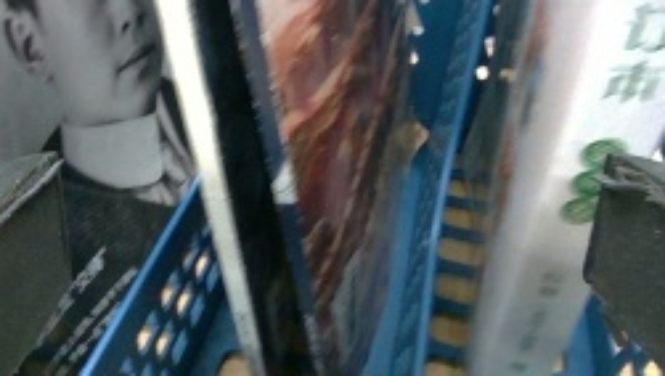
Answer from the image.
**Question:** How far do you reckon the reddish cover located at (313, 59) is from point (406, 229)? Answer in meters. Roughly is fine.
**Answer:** 0.17 m

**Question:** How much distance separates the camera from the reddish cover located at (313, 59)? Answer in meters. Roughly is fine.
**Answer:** 0.15 m

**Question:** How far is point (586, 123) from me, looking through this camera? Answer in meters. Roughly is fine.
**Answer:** 0.10 m

